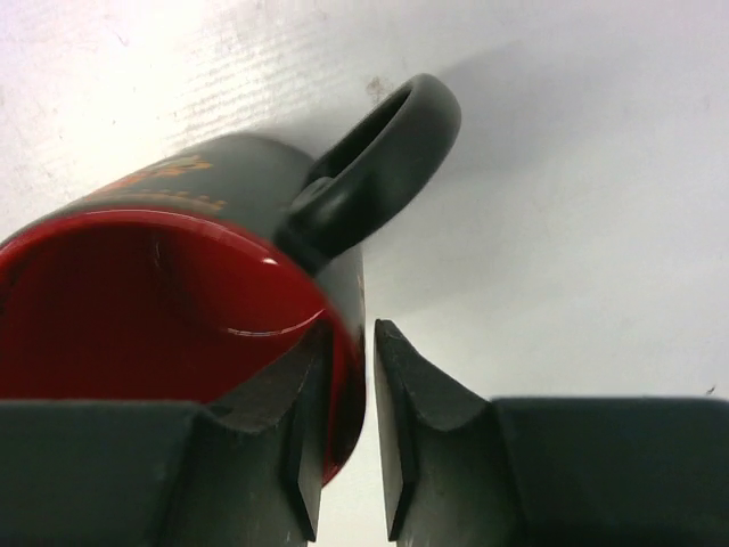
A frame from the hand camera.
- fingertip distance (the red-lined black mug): 4.1 inches.
